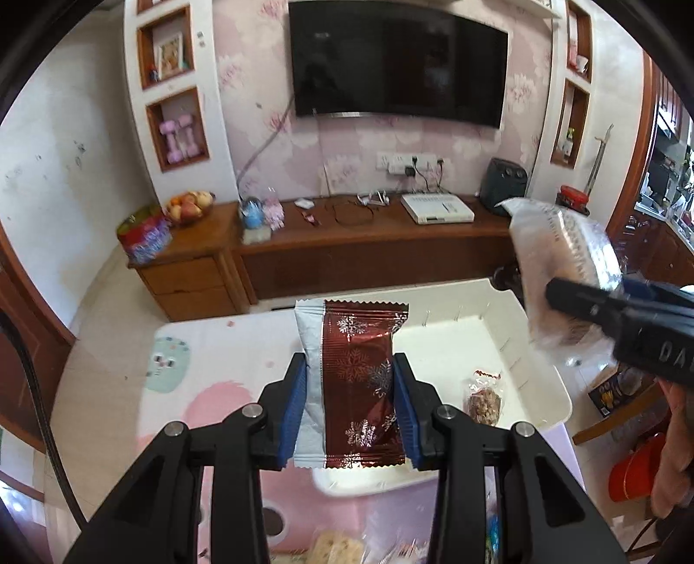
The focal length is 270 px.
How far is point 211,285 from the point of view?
107.0cm

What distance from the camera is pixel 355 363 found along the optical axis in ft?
0.363

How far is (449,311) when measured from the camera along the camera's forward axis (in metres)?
0.410

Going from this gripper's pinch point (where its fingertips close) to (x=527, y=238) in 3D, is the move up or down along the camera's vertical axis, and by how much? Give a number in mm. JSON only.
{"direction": "up", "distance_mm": 69}

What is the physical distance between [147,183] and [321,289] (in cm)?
248.7

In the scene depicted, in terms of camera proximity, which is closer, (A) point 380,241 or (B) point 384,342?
(B) point 384,342

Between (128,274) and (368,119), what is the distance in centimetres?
203.1

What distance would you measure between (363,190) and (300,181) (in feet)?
1.150

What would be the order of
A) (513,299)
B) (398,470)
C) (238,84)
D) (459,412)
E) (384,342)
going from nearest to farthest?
1. (459,412)
2. (384,342)
3. (398,470)
4. (513,299)
5. (238,84)

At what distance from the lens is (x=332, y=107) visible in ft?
3.295

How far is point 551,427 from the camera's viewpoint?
0.215 m

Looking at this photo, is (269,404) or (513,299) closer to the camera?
(269,404)

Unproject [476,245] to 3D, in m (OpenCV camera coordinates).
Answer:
(0.687, -0.256, 1.258)

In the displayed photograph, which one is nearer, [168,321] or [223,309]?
[223,309]

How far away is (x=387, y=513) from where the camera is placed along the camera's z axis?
9.30 inches

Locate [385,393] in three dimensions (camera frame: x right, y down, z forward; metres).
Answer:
(0.017, 0.042, 0.107)

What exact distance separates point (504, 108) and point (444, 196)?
0.701 m

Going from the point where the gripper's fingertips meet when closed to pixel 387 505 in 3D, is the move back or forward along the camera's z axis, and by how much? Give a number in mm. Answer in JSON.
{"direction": "forward", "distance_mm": 114}

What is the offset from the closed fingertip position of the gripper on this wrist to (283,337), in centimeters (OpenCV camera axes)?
(-10.0, 3.6, 29.1)

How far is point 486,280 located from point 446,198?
1097 millimetres

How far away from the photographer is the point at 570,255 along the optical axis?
0.112m

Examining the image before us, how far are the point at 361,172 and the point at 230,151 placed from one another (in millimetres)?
698

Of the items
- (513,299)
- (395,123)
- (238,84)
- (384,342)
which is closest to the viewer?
(384,342)

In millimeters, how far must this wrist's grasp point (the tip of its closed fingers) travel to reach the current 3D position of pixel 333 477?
235

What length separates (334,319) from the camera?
0.119 m

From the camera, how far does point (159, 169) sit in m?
0.994

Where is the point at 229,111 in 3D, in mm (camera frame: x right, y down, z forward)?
(-557, -878, 969)
